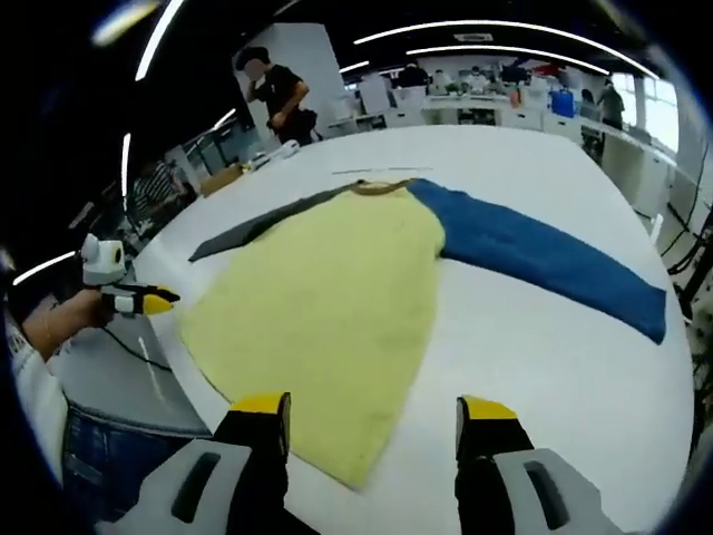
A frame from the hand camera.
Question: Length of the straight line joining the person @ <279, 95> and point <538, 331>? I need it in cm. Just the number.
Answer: 182.0

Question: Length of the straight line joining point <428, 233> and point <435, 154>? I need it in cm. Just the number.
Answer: 35.3

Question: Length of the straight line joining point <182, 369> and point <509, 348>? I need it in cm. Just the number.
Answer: 39.2

